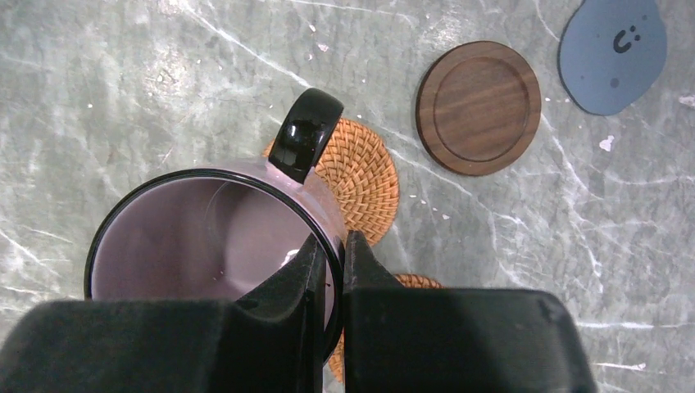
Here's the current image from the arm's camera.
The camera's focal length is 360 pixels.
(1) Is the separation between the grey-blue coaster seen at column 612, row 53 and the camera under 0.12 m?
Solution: no
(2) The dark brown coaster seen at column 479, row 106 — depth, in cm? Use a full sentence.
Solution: The dark brown coaster seen at column 479, row 106 lies at roughly 24.1 cm from the camera.
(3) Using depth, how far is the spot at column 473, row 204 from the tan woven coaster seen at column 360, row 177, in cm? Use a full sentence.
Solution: A straight line from the spot at column 473, row 204 to the tan woven coaster seen at column 360, row 177 would be 8.8 cm long.
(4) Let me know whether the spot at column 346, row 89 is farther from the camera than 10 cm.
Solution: yes
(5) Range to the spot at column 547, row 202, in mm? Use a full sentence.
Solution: The camera sees the spot at column 547, row 202 at a depth of 269 mm.
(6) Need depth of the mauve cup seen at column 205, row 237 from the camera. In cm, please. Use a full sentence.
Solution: The z-distance from the camera to the mauve cup seen at column 205, row 237 is 17.9 cm.
